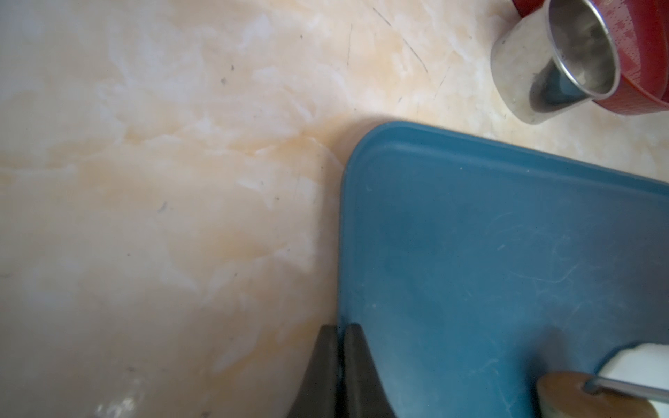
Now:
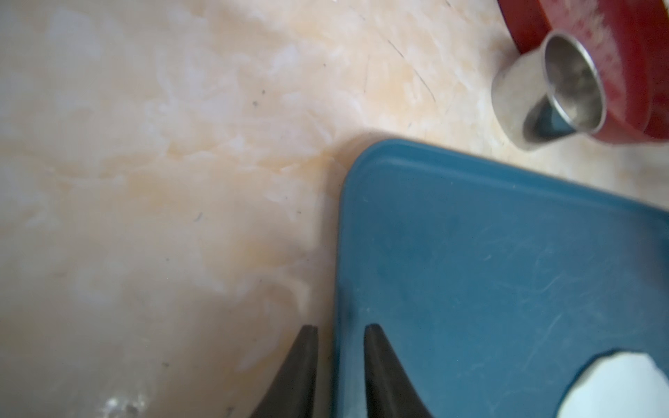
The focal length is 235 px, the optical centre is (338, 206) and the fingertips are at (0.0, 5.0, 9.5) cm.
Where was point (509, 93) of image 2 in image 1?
[510, 60]
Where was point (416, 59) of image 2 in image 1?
[405, 27]
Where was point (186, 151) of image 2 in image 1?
[146, 136]
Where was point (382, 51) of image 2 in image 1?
[366, 19]
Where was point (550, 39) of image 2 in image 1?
out of view
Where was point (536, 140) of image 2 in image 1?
[541, 109]
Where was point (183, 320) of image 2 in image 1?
[149, 320]
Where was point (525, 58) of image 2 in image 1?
[526, 19]
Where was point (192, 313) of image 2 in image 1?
[160, 312]
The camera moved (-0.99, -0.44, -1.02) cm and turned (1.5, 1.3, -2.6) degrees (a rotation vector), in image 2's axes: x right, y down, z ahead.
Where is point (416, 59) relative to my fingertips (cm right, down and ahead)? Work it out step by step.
Match in image 1: (405, 27)
Lens distortion: small
With the camera's turn undone = (405, 27) rotated by (-1.5, -1.3, 2.6) degrees = (406, 41)
Parallax in y = 41 − 59 = -18 px
Pixels from centre = 41 − 206 = -165 px
Depth = (focal length × move down − pixels from centre × move ahead) / parallax = (235 × (-0.44) − (-165) × (-1.02)) / (-18) = (-103.4 − 168.3) / (-18) = -271.7 / (-18) = 15.1 cm
Right of the camera ≈ 5.0 cm
Down from the camera ≈ -8.9 cm
Offset = (right, down, depth) − fingertips = (5.0, -8.9, 15.1) − (0.0, 5.0, 9.5) = (5.0, -13.9, 5.6) cm
Would the fingertips close on that exact spot? no
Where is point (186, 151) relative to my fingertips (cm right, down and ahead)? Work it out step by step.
Match in image 1: (146, 136)
Lens distortion: small
With the camera's turn undone = (146, 136) rotated by (-1.5, -1.3, 2.6) degrees = (142, 133)
Parallax in x = 142 − 186 = -44 px
Pixels from centre = 142 − 338 = -196 px
Depth = (focal length × move right − pixels from centre × move ahead) / parallax = (235 × (-0.99) − (-196) × (-1.02)) / (-44) = (-232.65 − 199.92) / (-44) = -432.57 / (-44) = 9.8 cm
Right of the camera = (x − centre x) × depth / focal length = (186 − 338) × 9.8 / 235 = -6.3 cm
Down from the camera = (y − centre y) × depth / focal length = (151 − 206) × 9.8 / 235 = -2.3 cm
Offset = (right, down, depth) − fingertips = (-6.3, -2.3, 9.8) − (0.0, 5.0, 9.5) = (-6.3, -7.3, 0.3) cm
Would the fingertips close on that exact spot? no
